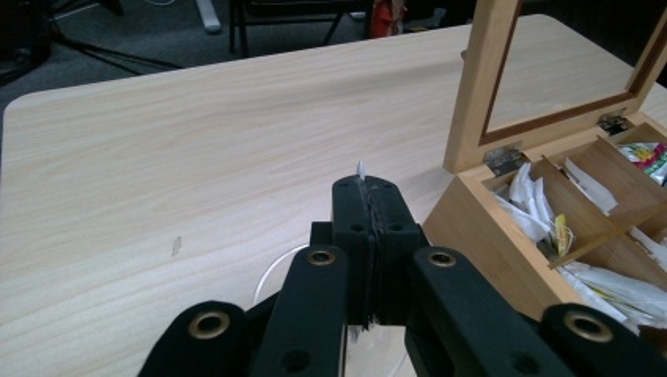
- Compare the spot at pixel (180, 36) with the spot at pixel (22, 178): which one is closer to the camera?
= spot at pixel (22, 178)
- Taking depth into account, what's the distance between the spot at pixel (453, 153) and the spot at pixel (425, 143) in cm? Roughly is fine. Leave out the unit.
= 13
- Between the spot at pixel (425, 143) and the spot at pixel (453, 153), which is at greater depth?
= spot at pixel (425, 143)
- checking depth order, the spot at pixel (650, 126) or the spot at pixel (74, 40) nearer the camera?
= spot at pixel (650, 126)
- Distance from the spot at pixel (650, 126) to the spot at pixel (114, 357) in cm? Roughly is fine. Leave out the unit.
= 46
- Depth estimate for the spot at pixel (114, 357), please. (Unit: cm) Roughly is fine. Leave out the unit.
= 21
